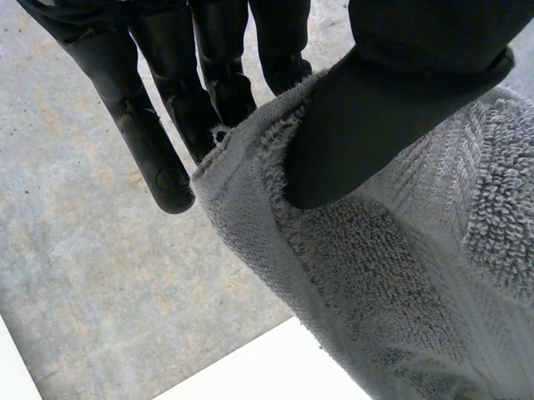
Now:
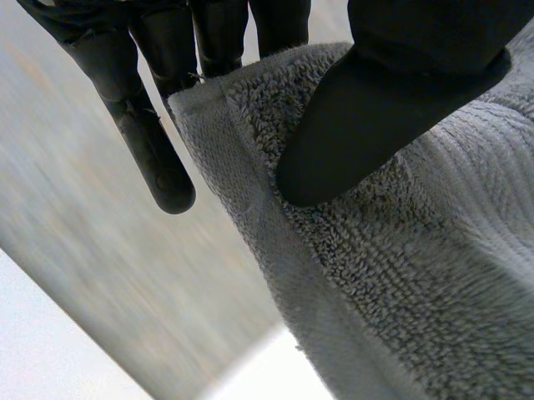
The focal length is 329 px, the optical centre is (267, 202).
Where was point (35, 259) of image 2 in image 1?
out of view
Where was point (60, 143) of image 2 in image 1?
[49, 171]
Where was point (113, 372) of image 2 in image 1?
[22, 380]
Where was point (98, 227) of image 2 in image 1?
[56, 247]
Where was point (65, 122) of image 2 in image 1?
[59, 156]
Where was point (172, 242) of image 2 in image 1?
[114, 275]
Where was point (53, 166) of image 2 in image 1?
[37, 188]
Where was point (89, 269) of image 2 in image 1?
[36, 280]
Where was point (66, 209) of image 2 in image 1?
[34, 225]
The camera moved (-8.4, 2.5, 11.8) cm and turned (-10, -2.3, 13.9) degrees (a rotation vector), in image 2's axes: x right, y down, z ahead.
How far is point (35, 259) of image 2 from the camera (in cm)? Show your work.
Same point in image 1: out of view, so can't triangulate
Estimated depth ≈ 52.6 cm
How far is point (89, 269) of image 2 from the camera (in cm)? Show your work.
Same point in image 1: (36, 280)
Lens distortion: small
Without the rotation = (36, 280) rotated by (10, 2.3, -13.9) degrees = (80, 268)
Parallax in x = 80 - 89 = -9 px, too small to triangulate
Estimated depth ≈ 53.8 cm
